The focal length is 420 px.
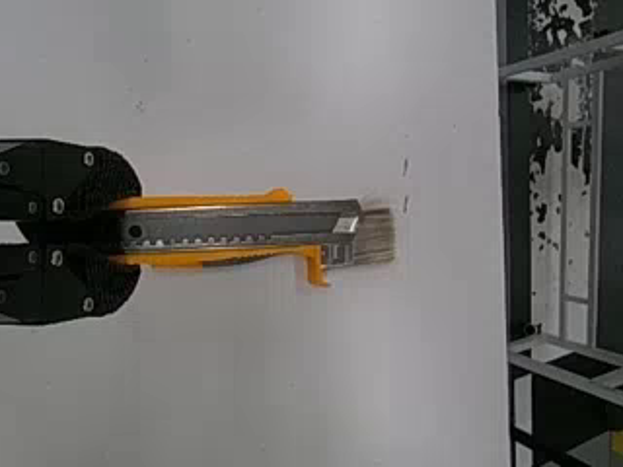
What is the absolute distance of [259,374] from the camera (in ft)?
1.198

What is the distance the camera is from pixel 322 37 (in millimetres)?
371

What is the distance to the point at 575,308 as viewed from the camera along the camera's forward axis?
6.000 feet

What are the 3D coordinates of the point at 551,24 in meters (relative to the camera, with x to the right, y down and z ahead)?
(0.920, -0.808, 1.702)

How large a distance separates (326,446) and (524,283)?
155.9 cm

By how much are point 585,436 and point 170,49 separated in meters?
2.432

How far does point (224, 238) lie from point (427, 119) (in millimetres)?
323

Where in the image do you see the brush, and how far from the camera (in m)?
[378, 236], 0.400 m

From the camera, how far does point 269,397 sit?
371 millimetres

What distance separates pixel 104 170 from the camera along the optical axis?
0.156 m

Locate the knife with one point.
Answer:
[240,226]

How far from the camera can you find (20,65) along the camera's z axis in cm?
26.1

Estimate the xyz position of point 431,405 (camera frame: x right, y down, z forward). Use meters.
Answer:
(0.128, 0.187, 0.470)

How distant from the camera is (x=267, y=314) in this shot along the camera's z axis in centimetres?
36.5

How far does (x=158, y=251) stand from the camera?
172mm

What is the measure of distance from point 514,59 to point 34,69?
5.640 ft

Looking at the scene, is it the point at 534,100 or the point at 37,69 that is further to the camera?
the point at 534,100

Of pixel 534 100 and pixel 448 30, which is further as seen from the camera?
pixel 534 100
